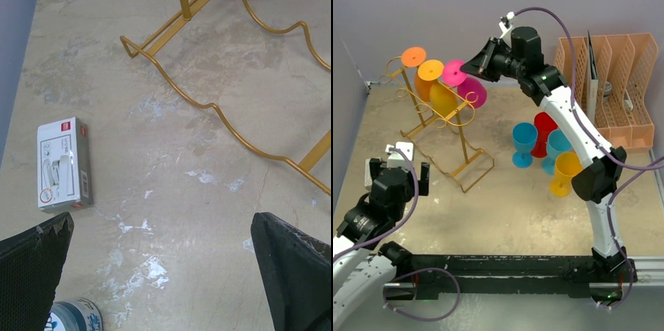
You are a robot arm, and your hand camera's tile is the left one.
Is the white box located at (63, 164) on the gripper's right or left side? Left.
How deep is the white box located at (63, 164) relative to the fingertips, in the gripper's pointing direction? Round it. Approx. 6 in.
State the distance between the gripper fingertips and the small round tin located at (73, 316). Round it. Approx. 8 in.
